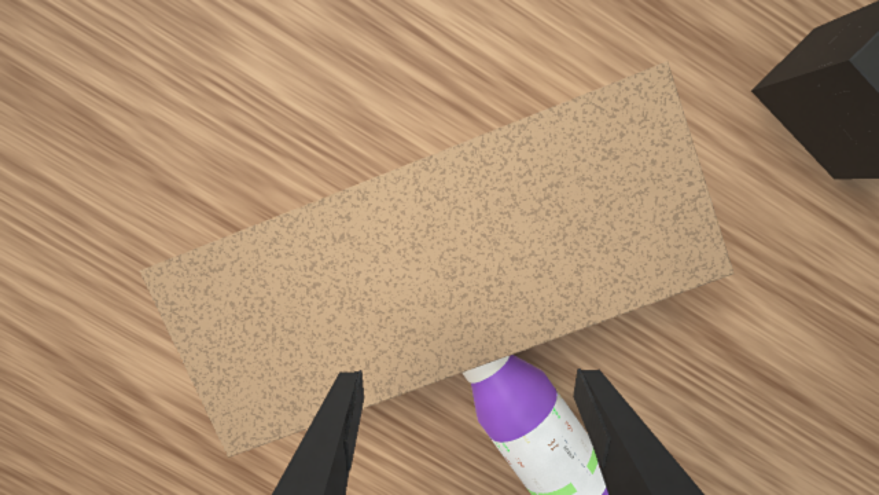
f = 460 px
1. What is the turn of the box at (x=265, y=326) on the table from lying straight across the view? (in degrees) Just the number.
21
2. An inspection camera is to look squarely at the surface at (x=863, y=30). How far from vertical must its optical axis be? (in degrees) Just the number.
90
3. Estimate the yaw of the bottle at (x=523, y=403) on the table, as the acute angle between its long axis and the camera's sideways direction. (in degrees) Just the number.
55
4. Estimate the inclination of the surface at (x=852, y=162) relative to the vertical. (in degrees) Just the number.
0
